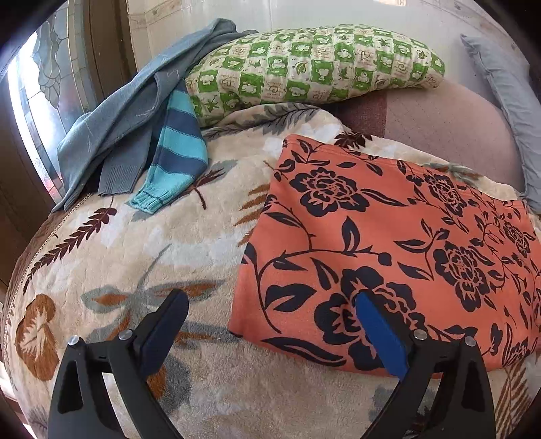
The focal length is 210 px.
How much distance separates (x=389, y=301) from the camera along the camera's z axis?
112mm

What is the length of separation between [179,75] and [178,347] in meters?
0.393

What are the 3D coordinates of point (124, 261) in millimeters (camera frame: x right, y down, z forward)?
(-150, 30, 174)

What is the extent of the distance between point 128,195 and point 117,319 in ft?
0.658

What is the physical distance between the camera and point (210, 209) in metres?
0.215

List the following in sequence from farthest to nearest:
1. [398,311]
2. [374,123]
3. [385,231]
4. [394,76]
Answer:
[374,123], [394,76], [385,231], [398,311]

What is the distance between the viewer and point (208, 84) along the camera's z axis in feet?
0.892

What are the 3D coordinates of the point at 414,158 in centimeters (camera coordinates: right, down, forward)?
(25.1, -12.8, 27.9)

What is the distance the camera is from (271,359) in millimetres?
120

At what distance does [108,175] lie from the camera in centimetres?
26.4

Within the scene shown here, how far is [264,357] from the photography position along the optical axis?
121mm

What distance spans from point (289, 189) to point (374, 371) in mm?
170

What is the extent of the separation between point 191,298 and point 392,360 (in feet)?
0.469

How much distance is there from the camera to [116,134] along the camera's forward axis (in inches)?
9.42

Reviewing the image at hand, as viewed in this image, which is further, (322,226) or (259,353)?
(322,226)

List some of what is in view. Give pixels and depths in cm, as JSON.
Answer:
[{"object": "green checked pillow", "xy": [314, 64], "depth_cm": 24.7}, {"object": "ribbed knit striped sleeve", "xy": [176, 162], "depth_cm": 27.6}, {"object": "matt grey-blue knit", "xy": [112, 128], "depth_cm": 23.0}]

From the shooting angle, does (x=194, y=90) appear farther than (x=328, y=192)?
Yes

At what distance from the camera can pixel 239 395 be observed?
0.102 metres
